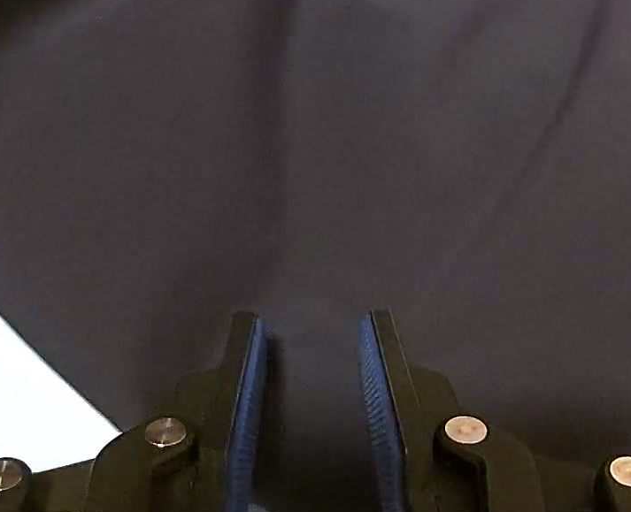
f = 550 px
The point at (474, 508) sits 2.8 inches from the camera.
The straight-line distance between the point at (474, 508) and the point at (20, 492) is 2.7 inches.
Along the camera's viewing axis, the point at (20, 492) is 2.8 inches out.
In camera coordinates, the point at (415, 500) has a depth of 2.9 inches.
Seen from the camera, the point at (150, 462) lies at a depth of 3.1 inches.
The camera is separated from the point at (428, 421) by 3.5 inches.
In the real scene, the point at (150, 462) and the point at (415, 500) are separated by 1.6 inches, point to point.
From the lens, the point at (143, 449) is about 3.2 inches away.
